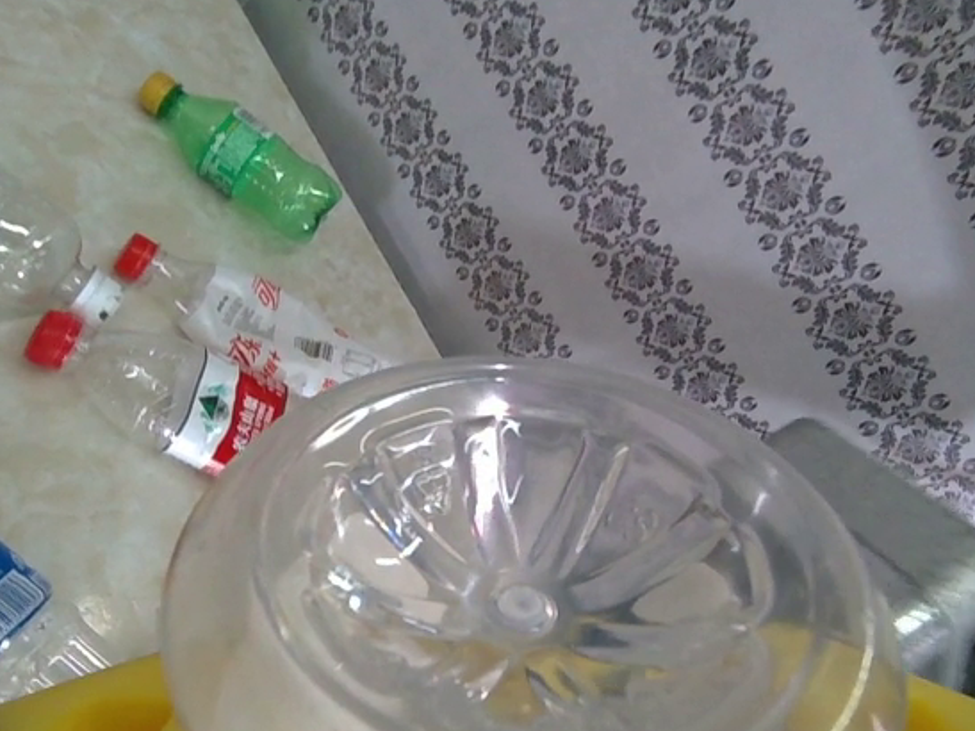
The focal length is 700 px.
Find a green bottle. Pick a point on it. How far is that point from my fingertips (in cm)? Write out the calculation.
Where the fingertips would meet: at (496, 663), depth ≈ 9.4 cm
Green bottle: at (236, 152), depth ≈ 52.5 cm
Ahead = object depth - fingertip depth = 52.5 - 9.4 = 43.1 cm
Right of the fingertips ≈ -19.2 cm
Down from the fingertips ≈ -22.6 cm
Distance = sqrt(ahead^2 + right^2 + down^2) = sqrt(43.1^2 + (-19.2)^2 + (-22.6)^2) = 52.3 cm
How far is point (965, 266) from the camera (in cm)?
51.8
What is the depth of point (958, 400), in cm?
54.8
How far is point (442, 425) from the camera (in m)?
0.099
